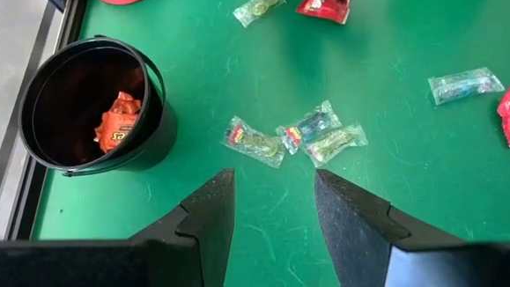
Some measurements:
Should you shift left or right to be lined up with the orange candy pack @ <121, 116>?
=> left
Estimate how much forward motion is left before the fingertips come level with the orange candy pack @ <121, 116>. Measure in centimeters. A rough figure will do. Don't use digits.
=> twenty-four centimetres
